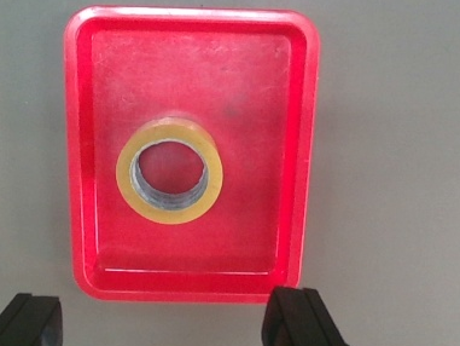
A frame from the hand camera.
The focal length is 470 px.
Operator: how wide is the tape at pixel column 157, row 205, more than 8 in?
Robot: No
